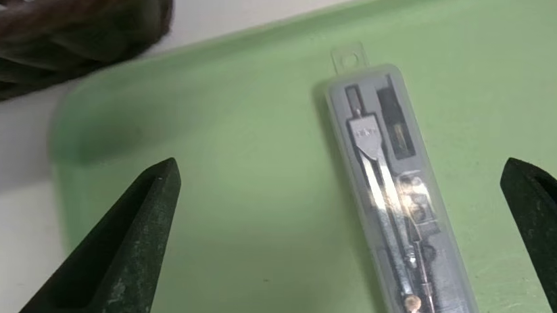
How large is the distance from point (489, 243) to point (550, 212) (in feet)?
0.352

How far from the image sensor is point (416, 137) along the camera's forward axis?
0.196m

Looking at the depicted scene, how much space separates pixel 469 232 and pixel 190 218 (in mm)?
129

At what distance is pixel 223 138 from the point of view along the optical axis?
0.214 m

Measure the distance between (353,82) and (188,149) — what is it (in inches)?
3.34

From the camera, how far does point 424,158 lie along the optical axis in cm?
19.5

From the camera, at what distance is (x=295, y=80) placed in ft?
0.715

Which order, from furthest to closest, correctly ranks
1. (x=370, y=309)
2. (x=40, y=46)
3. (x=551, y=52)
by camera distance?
(x=551, y=52), (x=370, y=309), (x=40, y=46)

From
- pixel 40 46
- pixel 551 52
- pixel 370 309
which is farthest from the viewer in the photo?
pixel 551 52

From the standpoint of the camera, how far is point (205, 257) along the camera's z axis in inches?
7.90

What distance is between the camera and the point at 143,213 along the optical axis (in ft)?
0.317

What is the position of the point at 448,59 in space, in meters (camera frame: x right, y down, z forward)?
(0.084, -0.048, 0.213)

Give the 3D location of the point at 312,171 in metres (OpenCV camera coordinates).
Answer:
(0.016, 0.007, 0.205)

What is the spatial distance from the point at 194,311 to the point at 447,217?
122 mm

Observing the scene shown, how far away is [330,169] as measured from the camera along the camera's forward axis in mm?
205

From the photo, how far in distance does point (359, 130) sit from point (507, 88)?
0.252 feet

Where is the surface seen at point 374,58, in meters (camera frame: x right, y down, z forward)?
(0.048, -0.048, 0.217)

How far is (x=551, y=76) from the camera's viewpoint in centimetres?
20.6

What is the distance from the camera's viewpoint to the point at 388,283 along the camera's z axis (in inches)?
7.24

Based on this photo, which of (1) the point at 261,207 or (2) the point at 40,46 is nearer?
(2) the point at 40,46

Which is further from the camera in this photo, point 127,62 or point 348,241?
point 127,62

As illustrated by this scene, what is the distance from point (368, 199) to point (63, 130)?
14.8cm
